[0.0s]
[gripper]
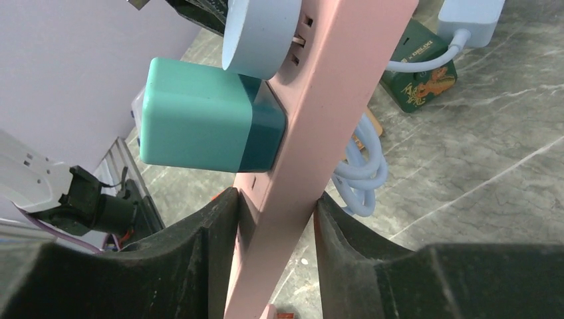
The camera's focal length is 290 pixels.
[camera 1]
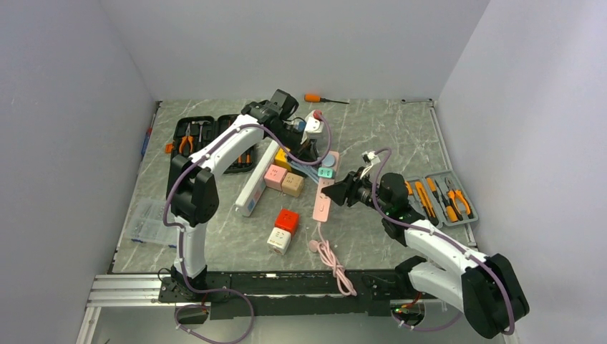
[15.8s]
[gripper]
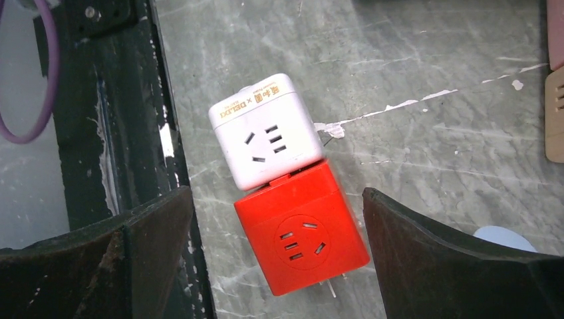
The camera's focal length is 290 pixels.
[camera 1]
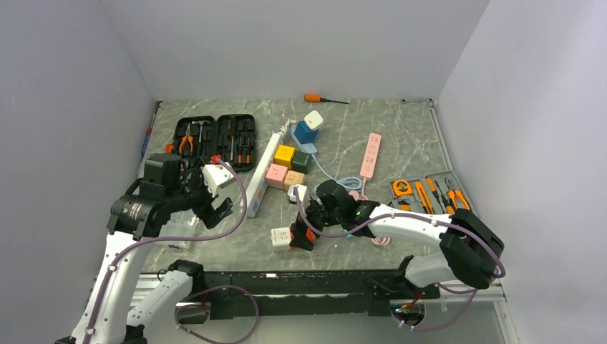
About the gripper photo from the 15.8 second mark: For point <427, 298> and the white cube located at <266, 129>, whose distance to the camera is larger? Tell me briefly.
The more distant is the white cube located at <266, 129>.

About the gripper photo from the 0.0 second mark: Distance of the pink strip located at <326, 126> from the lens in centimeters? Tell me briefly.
Looks like 10.3 centimeters.

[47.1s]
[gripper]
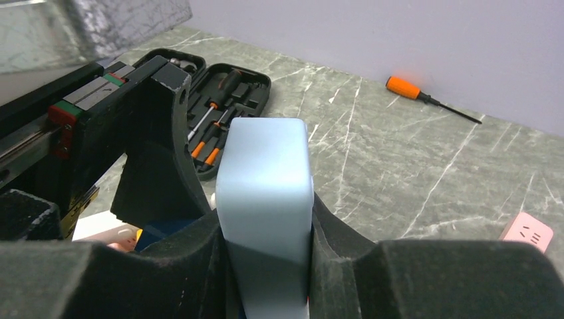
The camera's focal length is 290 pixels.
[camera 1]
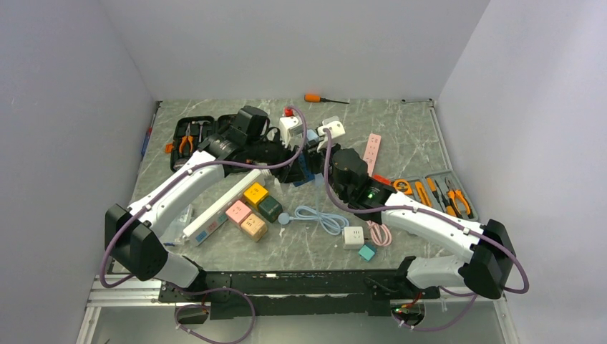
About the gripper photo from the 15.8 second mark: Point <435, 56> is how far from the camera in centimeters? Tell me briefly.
Maybe 20.8 centimeters.

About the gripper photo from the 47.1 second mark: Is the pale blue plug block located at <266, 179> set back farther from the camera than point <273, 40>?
no

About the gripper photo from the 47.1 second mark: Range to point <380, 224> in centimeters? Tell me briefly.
I'd estimate 42.7 centimeters.

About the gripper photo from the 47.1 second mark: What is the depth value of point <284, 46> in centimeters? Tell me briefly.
Roughly 64.2 centimeters.

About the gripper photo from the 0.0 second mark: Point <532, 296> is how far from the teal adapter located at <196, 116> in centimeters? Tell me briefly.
Estimated: 8.5 centimeters.

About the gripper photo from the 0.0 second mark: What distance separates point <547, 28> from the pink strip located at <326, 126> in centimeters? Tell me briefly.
Best guess: 27.7 centimeters.

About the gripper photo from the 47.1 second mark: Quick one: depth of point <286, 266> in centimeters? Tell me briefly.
That's 9.7 centimeters.

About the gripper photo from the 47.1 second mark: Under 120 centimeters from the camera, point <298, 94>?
yes

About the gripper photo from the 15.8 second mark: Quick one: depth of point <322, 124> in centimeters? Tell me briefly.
I'd say 22.3 centimeters.

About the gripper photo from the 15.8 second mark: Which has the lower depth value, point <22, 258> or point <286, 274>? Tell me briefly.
Point <22, 258> sits closer.

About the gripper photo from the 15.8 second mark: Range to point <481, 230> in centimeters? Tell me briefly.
It's roughly 17.4 centimeters from the lens.

